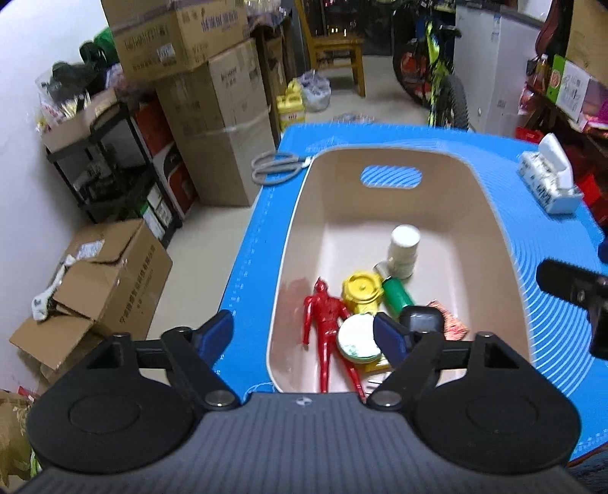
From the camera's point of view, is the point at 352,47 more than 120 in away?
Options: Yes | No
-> No
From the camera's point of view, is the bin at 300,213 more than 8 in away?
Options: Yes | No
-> Yes
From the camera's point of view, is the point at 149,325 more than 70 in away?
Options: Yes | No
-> No
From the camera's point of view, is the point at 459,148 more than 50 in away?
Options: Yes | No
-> No
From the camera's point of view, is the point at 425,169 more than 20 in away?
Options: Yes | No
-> No
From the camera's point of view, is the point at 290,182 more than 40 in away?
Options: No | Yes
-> No
